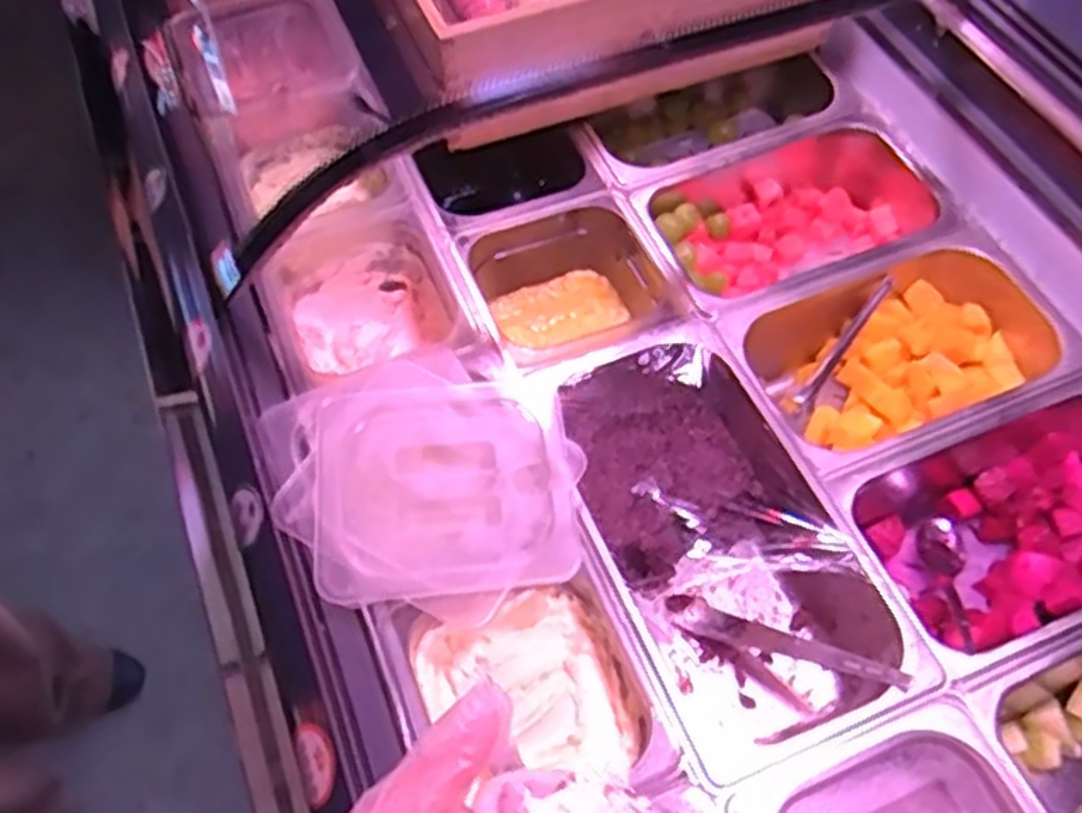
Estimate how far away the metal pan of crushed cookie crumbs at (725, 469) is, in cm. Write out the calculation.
Edges: (610, 347), (820, 728)
Actual size ≈ 32.5 cm
Size in pixels = √((820 − 610)² + (728 − 347)²) = 435 px
Focal length ≈ 930 px
Distance = focal length × actual size / size in pixels = 930 × 32.5 / 435 = 69.5 cm
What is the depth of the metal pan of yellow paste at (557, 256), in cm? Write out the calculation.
Edges: (508, 351), (680, 292)
Actual size ≈ 15.9 cm
Size in pixels = √((680 − 508)² + (351 − 292)²) = 182 px
Distance = focal length × actual size / size in pixels = 930 × 15.9 / 182 = 81.2 cm
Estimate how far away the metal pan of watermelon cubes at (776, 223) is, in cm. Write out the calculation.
Edges: (672, 254), (910, 167)
Actual size ≈ 23.3 cm
Size in pixels = √((910 − 672)² + (254 − 167)²) = 253 px
Distance = focal length × actual size / size in pixels = 930 × 23.3 / 253 = 85.6 cm
